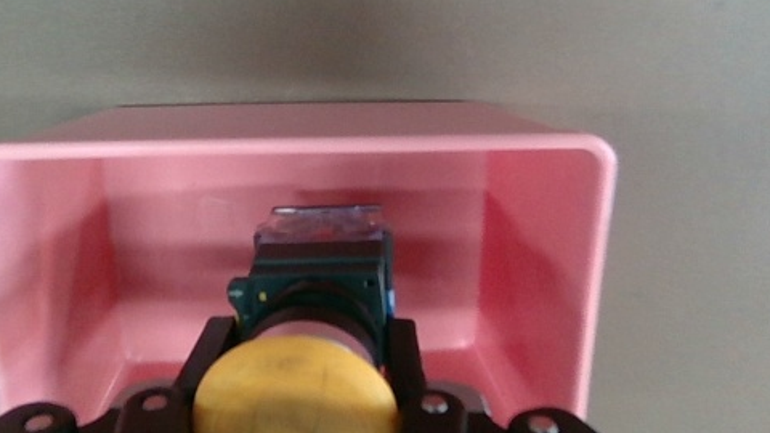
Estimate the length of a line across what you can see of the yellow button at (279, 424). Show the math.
True size: about 3.8 cm
Edge pixels: (194, 424), (395, 424)
Size in pixels = 395 - 194 = 201 px
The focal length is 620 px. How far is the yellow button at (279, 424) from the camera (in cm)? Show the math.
Distance from the camera = focal length * true size / size in pixels = 620 * 3.8 / 201 = 11.7 cm
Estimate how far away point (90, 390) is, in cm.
18.8
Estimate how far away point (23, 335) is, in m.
0.149
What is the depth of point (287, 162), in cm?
20.5
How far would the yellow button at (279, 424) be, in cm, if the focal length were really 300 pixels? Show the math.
Distance from the camera = focal length * true size / size in pixels = 300 * 3.8 / 201 = 5.7 cm
